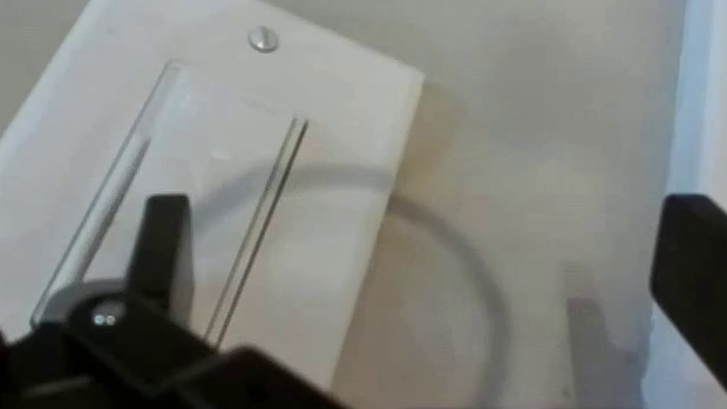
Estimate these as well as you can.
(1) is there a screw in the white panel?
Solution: yes, near its top corner
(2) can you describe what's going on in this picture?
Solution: a close-up from a gripper's camera shows a white panel with a screw and a long raised or recessed rectangular outline, lying against a plain greyish-beige surface. dark gripper fingers stick in from the lower left and the right, and there's a faint curved shadow across the panel and surface. a pale strip runs along the right side.
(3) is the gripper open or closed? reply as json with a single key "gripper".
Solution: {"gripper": "open"}
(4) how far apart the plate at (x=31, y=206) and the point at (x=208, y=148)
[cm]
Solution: 3.8 centimetres
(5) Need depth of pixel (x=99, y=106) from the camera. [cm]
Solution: 17.5 centimetres
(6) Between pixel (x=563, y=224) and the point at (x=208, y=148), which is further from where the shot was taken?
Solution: pixel (x=563, y=224)
